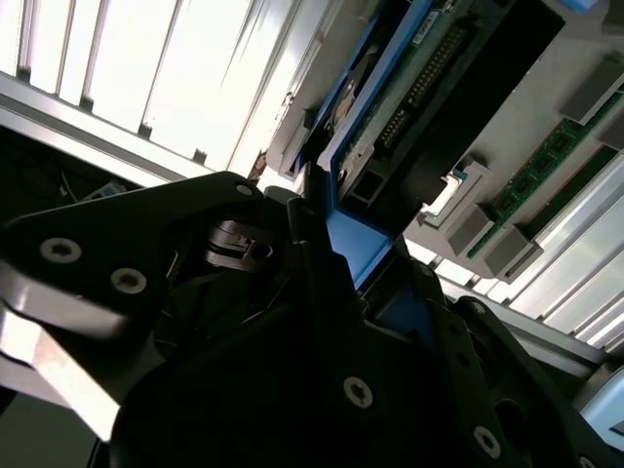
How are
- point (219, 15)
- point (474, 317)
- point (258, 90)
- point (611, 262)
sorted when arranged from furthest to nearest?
point (611, 262)
point (258, 90)
point (219, 15)
point (474, 317)

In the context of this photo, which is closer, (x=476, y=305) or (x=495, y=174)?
(x=476, y=305)

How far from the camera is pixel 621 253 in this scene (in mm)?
306

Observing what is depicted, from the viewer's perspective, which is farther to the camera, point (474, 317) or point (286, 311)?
point (474, 317)

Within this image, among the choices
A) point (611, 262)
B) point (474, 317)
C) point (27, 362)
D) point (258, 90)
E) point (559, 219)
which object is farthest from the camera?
point (611, 262)

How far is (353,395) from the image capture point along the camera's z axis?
6.4 centimetres

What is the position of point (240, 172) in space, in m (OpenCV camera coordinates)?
(-0.051, -0.043, 0.278)

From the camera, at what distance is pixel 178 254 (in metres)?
0.09

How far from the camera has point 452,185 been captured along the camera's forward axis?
0.845 feet

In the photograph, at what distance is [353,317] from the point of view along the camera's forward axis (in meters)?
0.08

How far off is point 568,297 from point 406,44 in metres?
0.30

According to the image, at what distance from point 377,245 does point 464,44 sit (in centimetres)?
5.9

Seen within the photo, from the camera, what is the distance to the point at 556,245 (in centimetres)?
30.3

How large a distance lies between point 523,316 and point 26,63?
0.42 metres

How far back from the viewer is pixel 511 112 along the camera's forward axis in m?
0.25

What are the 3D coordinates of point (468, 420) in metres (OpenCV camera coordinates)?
(0.029, 0.034, 0.070)

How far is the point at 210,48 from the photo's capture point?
236 millimetres

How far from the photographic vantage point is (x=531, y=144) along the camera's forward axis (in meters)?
0.26

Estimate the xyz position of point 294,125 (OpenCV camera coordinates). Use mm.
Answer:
(-11, -71, 255)

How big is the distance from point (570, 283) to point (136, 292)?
1.174 ft

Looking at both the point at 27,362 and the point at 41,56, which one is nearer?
the point at 27,362

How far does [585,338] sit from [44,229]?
426mm
